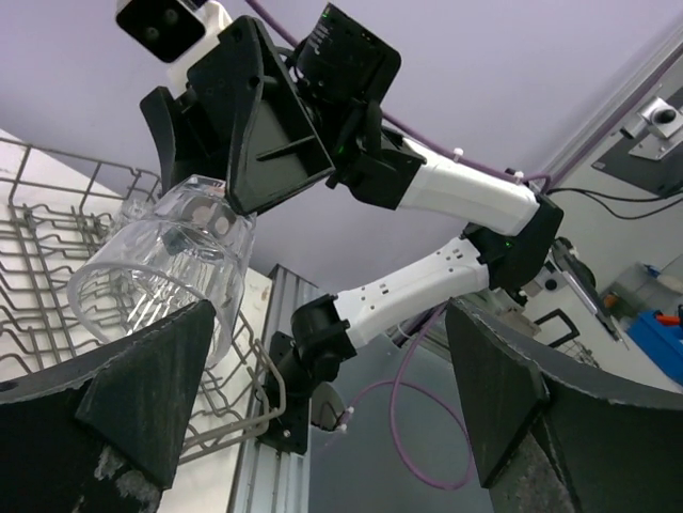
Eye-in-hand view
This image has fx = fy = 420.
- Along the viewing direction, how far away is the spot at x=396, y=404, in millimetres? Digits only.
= 723
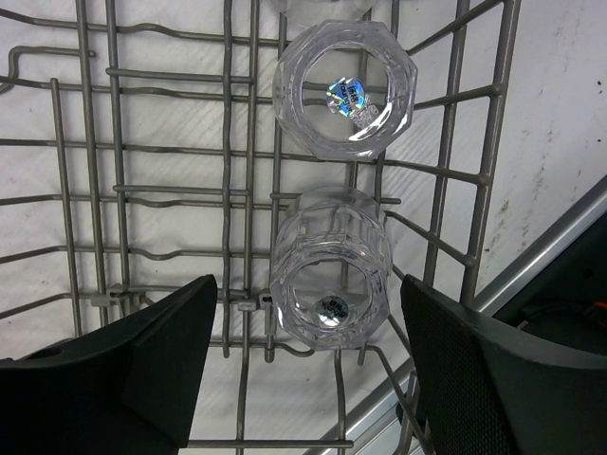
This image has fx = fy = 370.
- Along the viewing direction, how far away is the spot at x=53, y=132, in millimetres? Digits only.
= 196
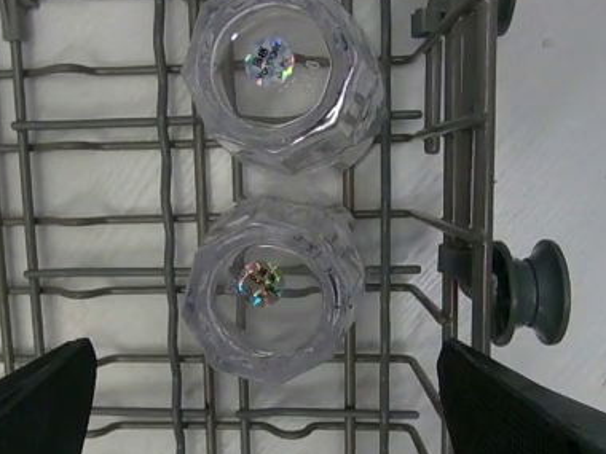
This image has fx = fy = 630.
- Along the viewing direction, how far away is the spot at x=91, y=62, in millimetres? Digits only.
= 244
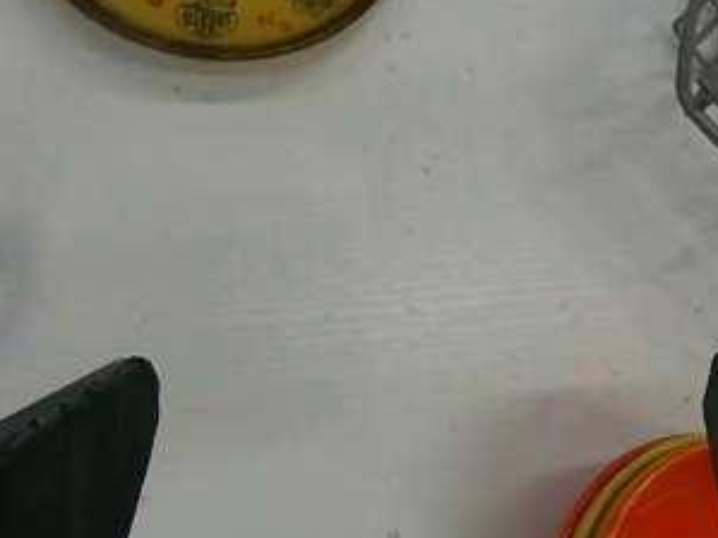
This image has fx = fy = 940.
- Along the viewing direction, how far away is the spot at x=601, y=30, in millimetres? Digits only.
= 405
